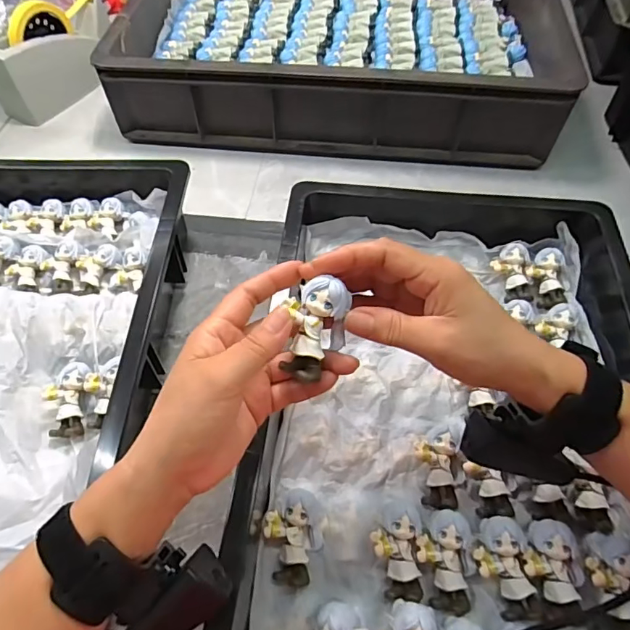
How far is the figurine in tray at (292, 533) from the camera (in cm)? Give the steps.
Opposite edges: (290, 490), (298, 590)
True size ~ 7.1 cm
Size in pixels = sqrt((298 - 290)**2 + (590 - 490)**2) = 100 px
Focal length ~ 480 px
Distance = focal length * true size / size in pixels = 480 * 7.1 / 100 = 34.1 cm
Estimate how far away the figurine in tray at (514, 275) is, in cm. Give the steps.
Opposite edges: (511, 242), (511, 300)
True size ~ 5.7 cm
Size in pixels = 300 - 242 = 58 px
Distance = focal length * true size / size in pixels = 480 * 5.7 / 58 = 47.2 cm
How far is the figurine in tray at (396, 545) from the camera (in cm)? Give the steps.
Opposite edges: (395, 500), (397, 599)
True size ~ 6.9 cm
Size in pixels = sqrt((397 - 395)**2 + (599 - 500)**2) = 99 px
Distance = focal length * true size / size in pixels = 480 * 6.9 / 99 = 33.5 cm
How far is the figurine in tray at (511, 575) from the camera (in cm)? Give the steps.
Opposite edges: (491, 516), (516, 620)
True size ~ 7.2 cm
Size in pixels = sqrt((516 - 491)**2 + (620 - 516)**2) = 107 px
Distance = focal length * true size / size in pixels = 480 * 7.2 / 107 = 32.3 cm
